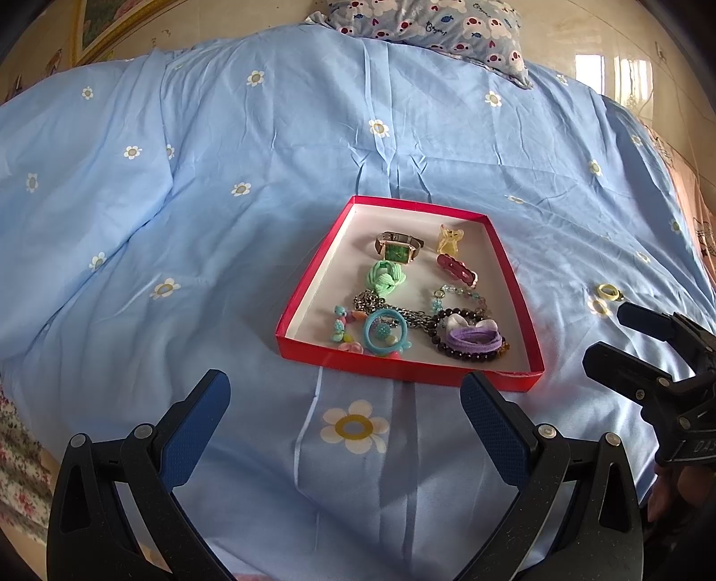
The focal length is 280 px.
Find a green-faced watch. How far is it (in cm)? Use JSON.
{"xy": [396, 246], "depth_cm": 30.1}
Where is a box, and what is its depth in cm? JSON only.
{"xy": [334, 277], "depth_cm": 29.3}
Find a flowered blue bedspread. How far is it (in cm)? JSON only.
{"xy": [172, 192], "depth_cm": 57.6}
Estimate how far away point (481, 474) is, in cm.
12.9
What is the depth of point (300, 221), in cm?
42.6
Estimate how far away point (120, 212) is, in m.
0.428
